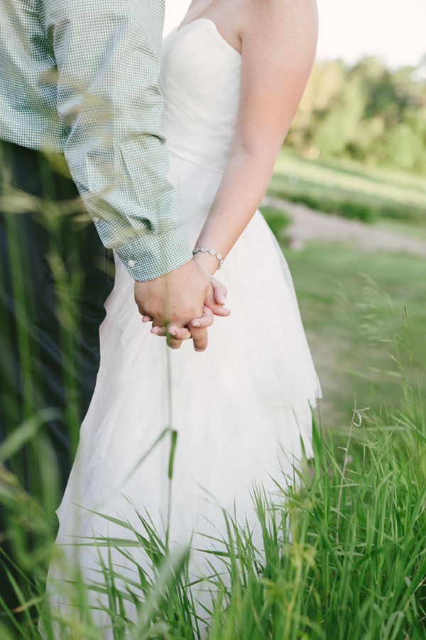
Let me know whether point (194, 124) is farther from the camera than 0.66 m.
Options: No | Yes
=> Yes
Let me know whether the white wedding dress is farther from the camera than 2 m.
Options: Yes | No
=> No
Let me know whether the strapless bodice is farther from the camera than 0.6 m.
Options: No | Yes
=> Yes
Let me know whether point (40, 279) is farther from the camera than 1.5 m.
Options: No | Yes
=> No
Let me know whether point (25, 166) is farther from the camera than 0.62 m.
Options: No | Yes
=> Yes
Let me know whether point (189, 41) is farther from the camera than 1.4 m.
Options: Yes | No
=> No
